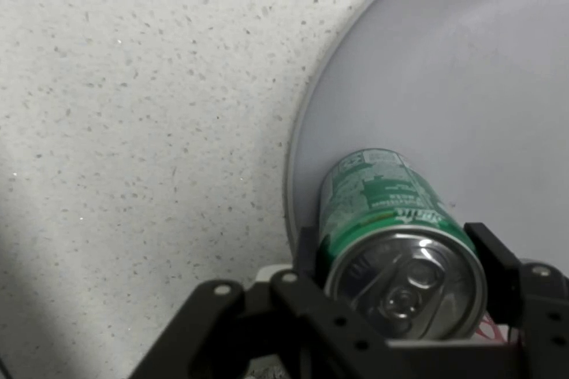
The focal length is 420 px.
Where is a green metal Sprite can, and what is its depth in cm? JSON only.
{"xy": [405, 275], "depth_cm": 13.9}
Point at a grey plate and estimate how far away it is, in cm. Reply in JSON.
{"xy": [516, 91], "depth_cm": 21.1}
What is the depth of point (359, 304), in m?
0.142
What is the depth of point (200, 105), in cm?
22.7
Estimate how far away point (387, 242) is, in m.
0.136
